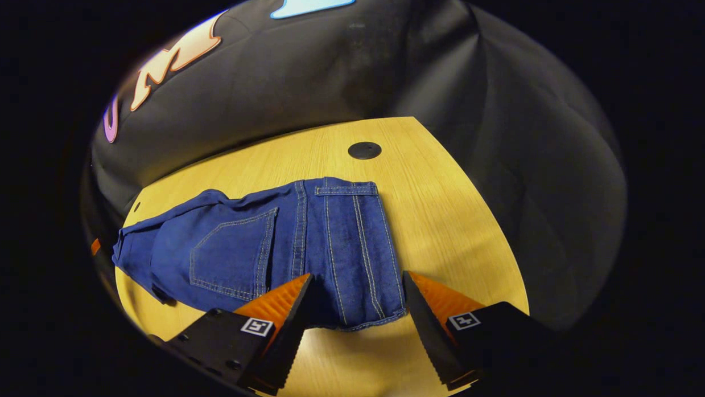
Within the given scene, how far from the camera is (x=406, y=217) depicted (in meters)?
0.214

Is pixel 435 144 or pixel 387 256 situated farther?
pixel 435 144

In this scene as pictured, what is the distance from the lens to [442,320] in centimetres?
6.6

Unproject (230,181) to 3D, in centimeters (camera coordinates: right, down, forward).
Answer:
(-24.0, -3.8, 30.1)

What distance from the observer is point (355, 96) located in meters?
0.346

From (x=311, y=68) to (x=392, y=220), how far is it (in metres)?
0.351

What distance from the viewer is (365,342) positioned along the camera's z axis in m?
0.112

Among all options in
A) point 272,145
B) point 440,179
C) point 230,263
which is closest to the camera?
point 230,263

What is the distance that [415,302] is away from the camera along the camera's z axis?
10.6 cm

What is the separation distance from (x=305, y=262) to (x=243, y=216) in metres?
0.118

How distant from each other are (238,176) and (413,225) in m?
0.326

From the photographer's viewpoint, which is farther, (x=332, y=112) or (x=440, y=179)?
(x=332, y=112)

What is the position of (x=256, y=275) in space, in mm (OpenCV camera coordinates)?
(-94, 84, 147)

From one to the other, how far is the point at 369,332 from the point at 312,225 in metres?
0.133

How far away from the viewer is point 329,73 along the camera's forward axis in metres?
0.287

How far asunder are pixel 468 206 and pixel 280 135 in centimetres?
40.8

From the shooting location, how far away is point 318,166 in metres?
0.296

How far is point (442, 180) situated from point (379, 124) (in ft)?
0.704

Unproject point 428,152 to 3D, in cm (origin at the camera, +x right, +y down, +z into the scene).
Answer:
(13.5, -9.3, 29.9)

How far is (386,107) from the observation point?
0.381 metres

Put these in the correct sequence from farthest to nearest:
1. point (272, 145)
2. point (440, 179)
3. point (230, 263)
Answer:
point (272, 145)
point (440, 179)
point (230, 263)

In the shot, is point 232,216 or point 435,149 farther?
point 435,149

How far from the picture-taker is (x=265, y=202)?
22.2cm
